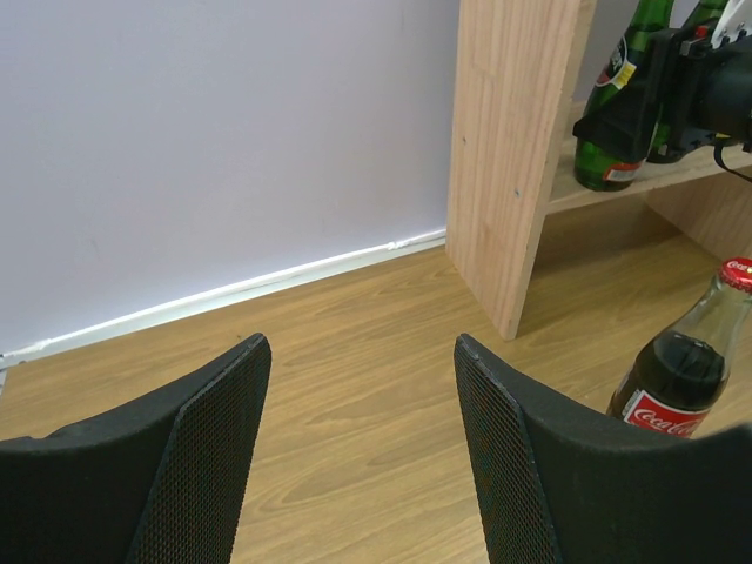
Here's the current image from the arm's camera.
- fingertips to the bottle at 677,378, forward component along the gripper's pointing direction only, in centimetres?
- about 8.1 cm
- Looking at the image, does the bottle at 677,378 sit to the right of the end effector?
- yep
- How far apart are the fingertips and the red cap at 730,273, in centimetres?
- about 26.4 cm
